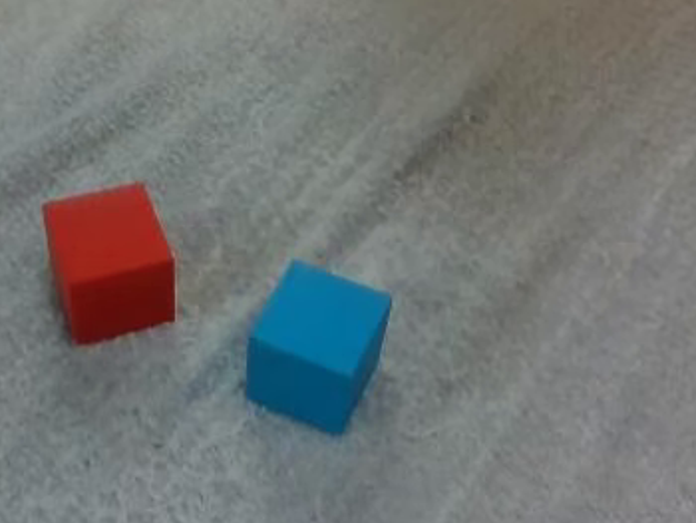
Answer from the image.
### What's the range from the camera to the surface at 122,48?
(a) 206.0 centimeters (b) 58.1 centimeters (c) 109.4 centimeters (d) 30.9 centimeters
(b)

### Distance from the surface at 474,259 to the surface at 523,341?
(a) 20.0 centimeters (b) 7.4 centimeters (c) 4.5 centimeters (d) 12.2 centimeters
(c)

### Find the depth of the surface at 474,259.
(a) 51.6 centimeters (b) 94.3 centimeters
(a)

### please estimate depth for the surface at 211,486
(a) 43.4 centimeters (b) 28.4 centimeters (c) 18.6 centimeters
(a)

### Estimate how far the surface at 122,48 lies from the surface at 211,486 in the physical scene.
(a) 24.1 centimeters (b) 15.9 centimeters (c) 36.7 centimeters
(a)

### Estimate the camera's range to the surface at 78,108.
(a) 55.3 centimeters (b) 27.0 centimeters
(a)

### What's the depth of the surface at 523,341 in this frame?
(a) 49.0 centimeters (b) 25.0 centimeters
(a)

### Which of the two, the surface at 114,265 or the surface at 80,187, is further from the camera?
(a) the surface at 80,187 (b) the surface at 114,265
(a)

